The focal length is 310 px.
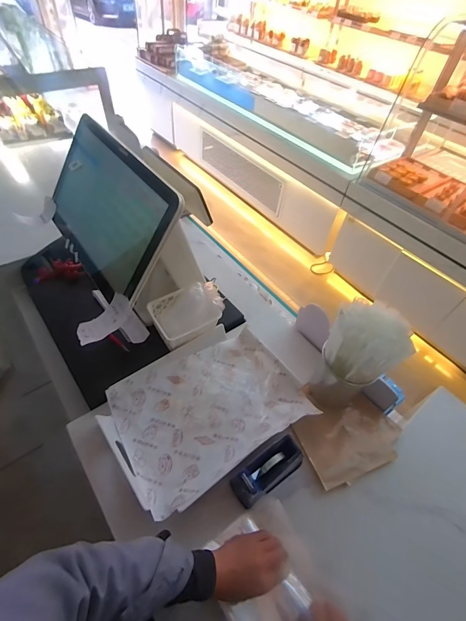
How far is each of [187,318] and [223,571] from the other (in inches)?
17.35

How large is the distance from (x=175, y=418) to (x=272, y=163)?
2335mm

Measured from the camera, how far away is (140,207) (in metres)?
0.54

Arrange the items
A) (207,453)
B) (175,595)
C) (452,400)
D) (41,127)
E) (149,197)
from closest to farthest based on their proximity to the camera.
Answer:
(175,595), (149,197), (207,453), (452,400), (41,127)

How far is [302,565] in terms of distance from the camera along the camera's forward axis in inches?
21.68

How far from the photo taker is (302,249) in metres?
2.46

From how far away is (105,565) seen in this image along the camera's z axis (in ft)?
1.18

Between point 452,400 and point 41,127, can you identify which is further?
point 41,127

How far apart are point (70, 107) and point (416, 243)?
2.46 m

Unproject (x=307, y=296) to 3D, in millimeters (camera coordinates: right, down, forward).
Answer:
(558, -104, 2349)

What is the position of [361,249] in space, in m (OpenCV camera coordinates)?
(0.857, -0.408, 2.090)

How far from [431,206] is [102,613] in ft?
6.42

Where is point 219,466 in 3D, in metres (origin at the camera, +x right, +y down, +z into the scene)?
(-0.024, 0.289, 0.582)

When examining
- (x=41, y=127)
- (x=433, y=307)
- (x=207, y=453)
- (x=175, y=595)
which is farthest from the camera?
(x=433, y=307)

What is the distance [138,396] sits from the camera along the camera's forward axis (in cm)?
67.7

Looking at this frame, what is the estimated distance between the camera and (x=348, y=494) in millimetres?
610

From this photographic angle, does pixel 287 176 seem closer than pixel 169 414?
No

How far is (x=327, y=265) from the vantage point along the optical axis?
2.37m

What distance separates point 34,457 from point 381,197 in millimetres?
2290

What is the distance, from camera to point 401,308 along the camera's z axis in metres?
2.03

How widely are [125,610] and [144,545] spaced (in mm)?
74

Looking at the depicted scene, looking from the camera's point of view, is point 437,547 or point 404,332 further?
point 437,547

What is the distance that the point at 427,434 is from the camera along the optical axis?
2.280ft
